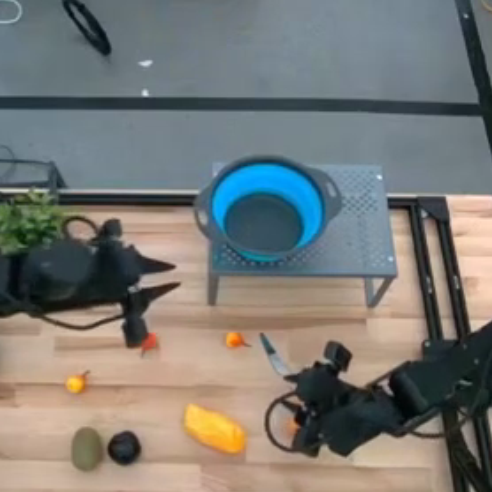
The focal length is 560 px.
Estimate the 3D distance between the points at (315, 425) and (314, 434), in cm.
2.0
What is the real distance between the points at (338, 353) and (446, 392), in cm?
19.0
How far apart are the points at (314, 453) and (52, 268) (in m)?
0.485
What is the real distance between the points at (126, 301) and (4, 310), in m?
0.164
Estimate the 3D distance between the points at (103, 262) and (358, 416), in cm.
38.9
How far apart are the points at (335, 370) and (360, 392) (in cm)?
7.1
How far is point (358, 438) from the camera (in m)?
0.735
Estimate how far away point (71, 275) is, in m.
0.670
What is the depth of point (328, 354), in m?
0.888
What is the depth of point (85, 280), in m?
0.753
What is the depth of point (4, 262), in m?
0.726
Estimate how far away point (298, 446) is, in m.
0.844
